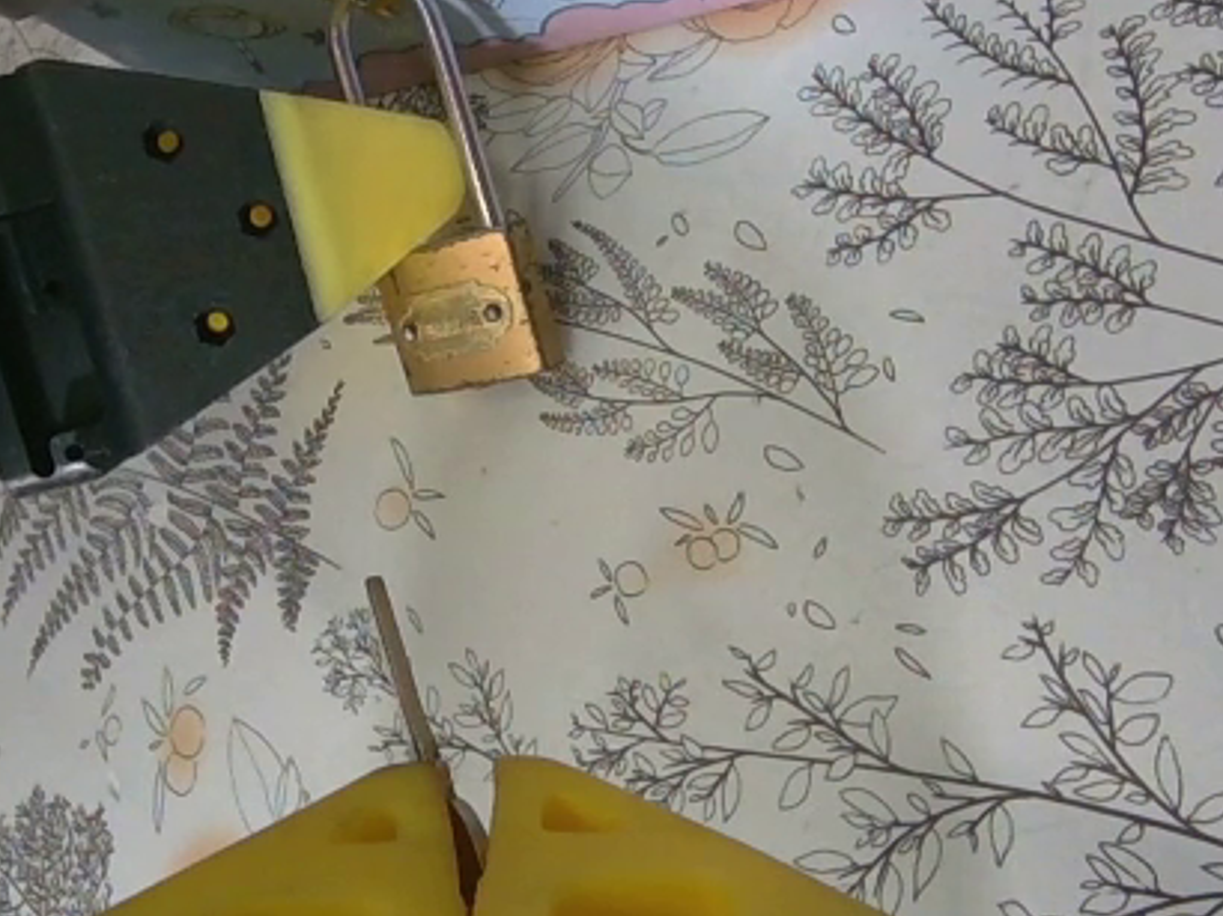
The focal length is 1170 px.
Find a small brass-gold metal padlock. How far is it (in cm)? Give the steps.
Position in the image: (472, 317)
Edge pixels: (395, 337), (540, 291)
Apparent span = √((540 − 395)² + (337 − 291)²) = 152 px
Real span ≈ 2.7 cm
Distance = focal length × real span ÷ apparent span = 1170 × 2.7 ÷ 152 = 20.8 cm
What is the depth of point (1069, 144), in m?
0.160
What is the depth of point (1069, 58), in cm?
16.3
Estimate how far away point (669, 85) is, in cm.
20.3
